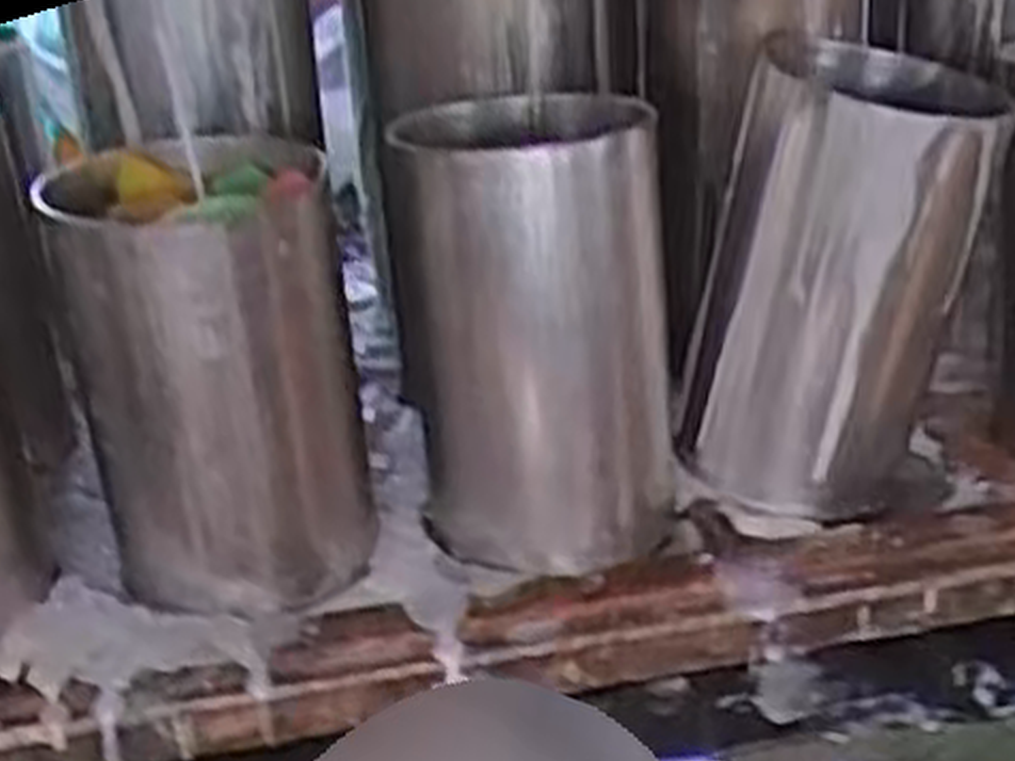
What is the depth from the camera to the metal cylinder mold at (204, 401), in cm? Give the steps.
Edge pixels: (197, 135), (275, 610)
Physical size across the view ≈ 13.4 cm
Apparent size = √((275 - 197)² + (610 - 135)²) = 481 px
Focal length ≈ 1550 px
Distance from the camera = focal length · physical size / apparent size = 1550 · 13.4 / 481 = 43.2 cm
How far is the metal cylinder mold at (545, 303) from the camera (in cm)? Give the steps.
Edge pixels: (518, 95), (542, 574)
Physical size across the view ≈ 14.2 cm
Apparent size = √((542 - 518)² + (574 - 95)²) = 480 px
Distance from the camera = focal length · physical size / apparent size = 1550 · 14.2 / 480 = 45.9 cm
